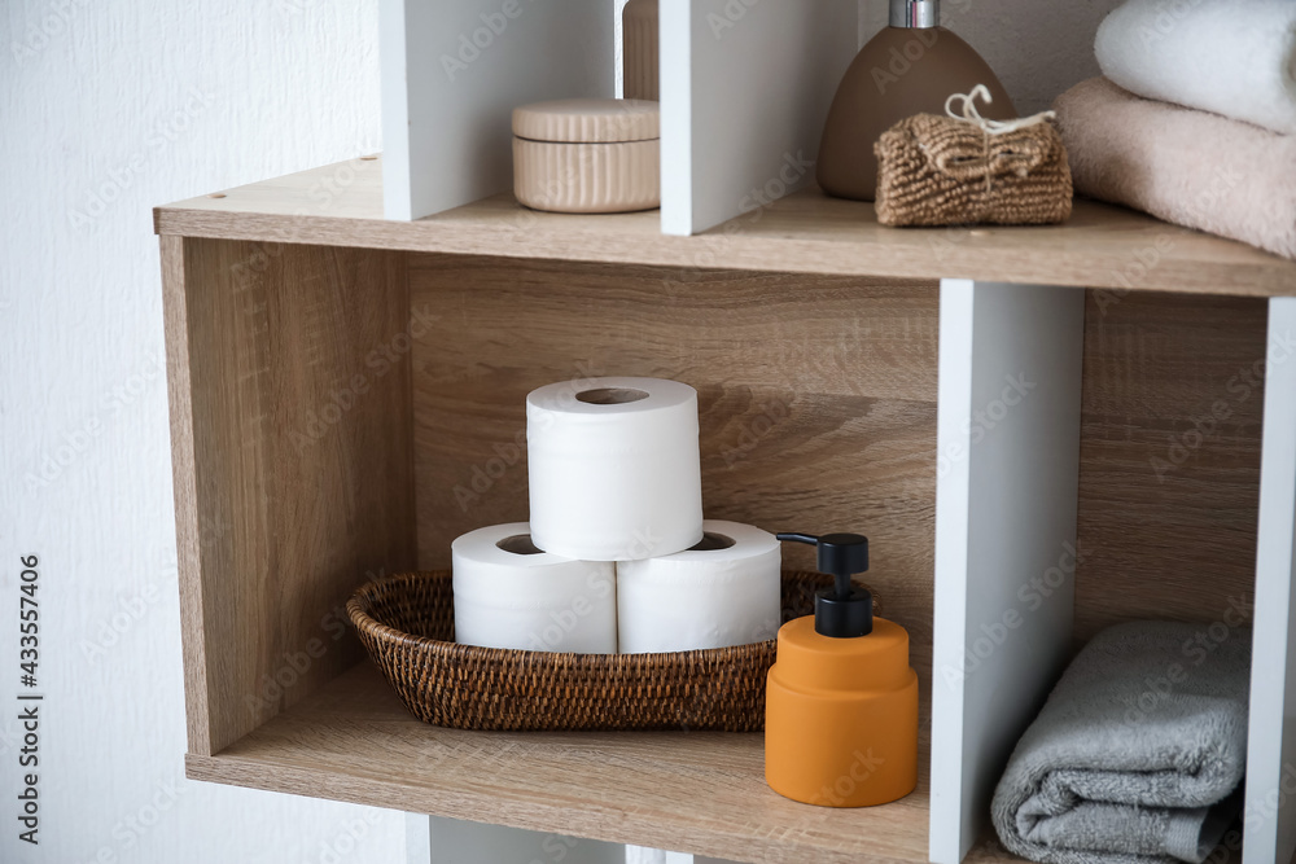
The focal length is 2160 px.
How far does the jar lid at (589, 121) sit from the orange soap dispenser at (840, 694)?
Around 0.36 meters
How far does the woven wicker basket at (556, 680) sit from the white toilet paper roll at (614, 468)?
Around 0.14 meters
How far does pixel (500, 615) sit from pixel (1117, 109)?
Around 0.49 meters
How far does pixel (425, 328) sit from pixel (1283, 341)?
Around 0.65 meters
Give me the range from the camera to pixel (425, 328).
Around 1.54 meters
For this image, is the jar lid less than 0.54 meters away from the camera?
No
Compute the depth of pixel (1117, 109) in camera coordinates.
Around 1.22 meters
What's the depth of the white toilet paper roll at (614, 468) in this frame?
Around 1.34 meters
